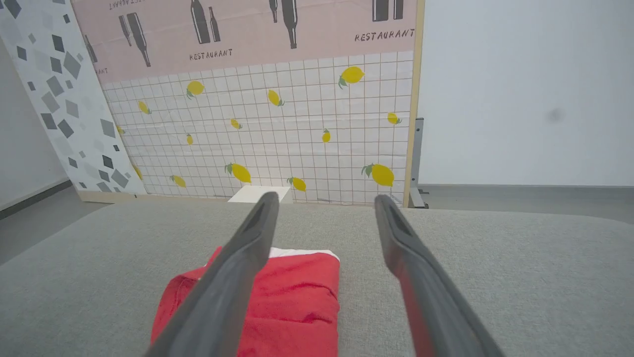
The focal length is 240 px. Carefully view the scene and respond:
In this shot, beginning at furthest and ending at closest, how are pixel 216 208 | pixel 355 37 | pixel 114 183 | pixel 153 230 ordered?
pixel 114 183 > pixel 355 37 > pixel 216 208 > pixel 153 230

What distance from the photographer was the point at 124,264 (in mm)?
348

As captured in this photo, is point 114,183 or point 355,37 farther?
point 114,183

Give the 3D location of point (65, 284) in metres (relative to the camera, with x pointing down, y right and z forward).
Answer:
(0.147, -0.347, 0.322)

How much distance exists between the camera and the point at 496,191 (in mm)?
1006

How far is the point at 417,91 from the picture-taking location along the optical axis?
0.771m

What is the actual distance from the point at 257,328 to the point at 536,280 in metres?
0.295

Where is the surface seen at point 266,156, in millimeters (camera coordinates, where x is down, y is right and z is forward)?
(-86, -202, 1001)

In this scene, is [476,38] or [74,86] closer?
[476,38]

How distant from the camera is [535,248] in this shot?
305 mm

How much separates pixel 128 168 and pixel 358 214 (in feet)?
4.236

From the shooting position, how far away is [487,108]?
883mm

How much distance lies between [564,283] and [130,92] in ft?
4.535

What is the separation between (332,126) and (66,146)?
1.425 meters

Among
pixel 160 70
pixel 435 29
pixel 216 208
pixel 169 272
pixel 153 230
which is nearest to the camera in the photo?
pixel 169 272

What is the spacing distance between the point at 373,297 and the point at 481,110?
0.918 m

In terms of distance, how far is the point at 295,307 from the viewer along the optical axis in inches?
8.45

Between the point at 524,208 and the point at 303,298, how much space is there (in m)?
1.099

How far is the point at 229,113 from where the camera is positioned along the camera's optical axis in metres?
0.954

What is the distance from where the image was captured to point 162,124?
3.429 feet

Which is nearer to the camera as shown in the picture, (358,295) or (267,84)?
(358,295)

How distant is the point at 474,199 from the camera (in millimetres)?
1035

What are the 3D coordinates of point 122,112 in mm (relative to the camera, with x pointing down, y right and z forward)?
(-292, -861, 1064)
